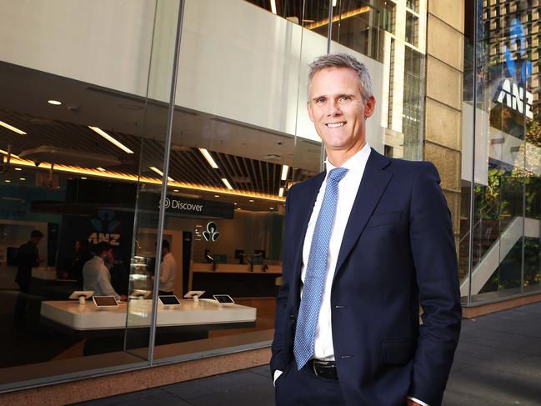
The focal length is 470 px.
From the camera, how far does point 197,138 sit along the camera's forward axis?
552 centimetres

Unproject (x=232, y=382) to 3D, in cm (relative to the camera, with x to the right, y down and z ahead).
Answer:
(-39, 183, 482)

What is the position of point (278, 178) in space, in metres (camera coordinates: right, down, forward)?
(0.11, -0.37, 7.23)

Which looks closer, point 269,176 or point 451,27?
point 269,176

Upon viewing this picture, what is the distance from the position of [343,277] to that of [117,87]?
4.04 m

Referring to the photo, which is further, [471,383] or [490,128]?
[490,128]

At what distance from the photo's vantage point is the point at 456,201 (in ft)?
31.8

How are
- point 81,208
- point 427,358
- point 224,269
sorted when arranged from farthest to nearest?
1. point 81,208
2. point 224,269
3. point 427,358

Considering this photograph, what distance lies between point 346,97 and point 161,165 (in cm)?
364

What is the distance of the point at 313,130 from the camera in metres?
6.57

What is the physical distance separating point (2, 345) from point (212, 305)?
2727 mm

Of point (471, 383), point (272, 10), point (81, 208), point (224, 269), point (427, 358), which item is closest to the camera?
point (427, 358)

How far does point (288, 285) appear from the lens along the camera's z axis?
181 centimetres

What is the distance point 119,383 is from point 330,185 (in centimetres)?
352

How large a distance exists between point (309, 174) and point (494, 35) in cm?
733

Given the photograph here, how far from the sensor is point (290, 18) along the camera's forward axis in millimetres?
6293

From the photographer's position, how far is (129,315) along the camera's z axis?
4.70m

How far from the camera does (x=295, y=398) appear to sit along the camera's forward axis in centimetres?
153

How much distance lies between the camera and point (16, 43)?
4203 millimetres

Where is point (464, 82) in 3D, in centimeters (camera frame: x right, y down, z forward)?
(415, -257, 1009)

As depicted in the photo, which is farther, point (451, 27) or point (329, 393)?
point (451, 27)

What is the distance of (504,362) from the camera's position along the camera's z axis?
6.00 metres

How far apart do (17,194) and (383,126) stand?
7238 millimetres
